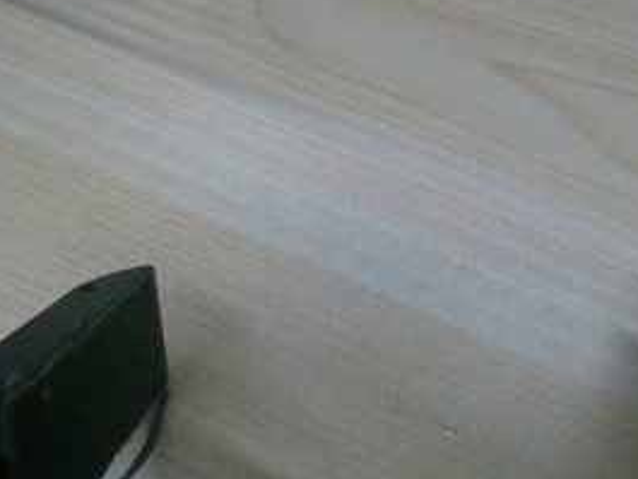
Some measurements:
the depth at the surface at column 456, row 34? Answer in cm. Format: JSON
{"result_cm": 13.7}

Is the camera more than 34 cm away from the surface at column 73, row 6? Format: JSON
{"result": false}

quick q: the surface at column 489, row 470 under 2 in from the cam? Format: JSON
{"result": false}

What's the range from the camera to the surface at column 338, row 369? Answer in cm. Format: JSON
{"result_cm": 10.0}

